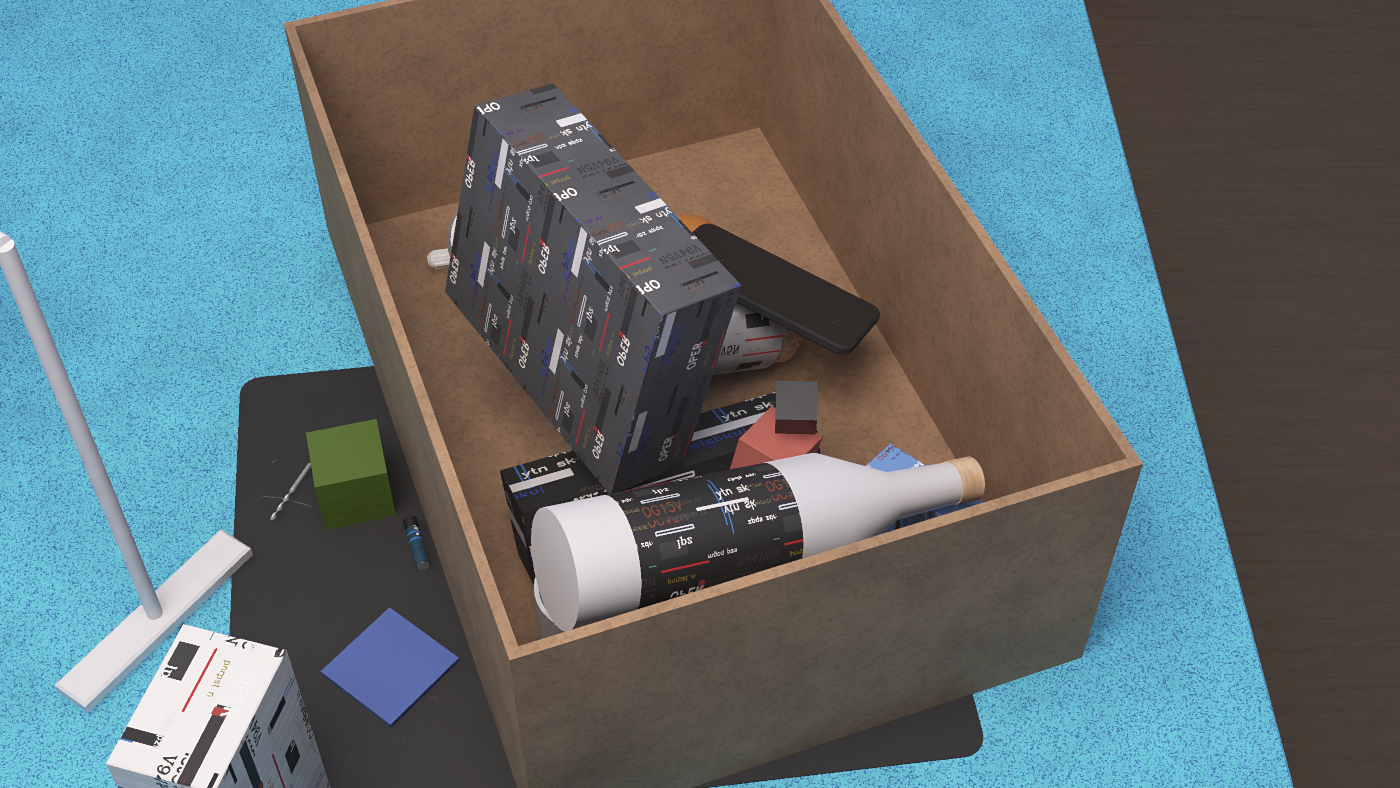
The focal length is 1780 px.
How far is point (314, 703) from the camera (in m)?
1.222
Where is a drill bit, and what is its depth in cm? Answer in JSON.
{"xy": [291, 490], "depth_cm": 133.7}
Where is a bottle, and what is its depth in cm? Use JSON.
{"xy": [722, 528], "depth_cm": 107.7}
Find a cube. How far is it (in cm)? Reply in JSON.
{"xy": [795, 407], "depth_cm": 119.0}
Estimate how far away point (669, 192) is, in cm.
155.0
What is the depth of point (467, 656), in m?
1.247
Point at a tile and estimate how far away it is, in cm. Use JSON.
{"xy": [390, 667], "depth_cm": 123.5}
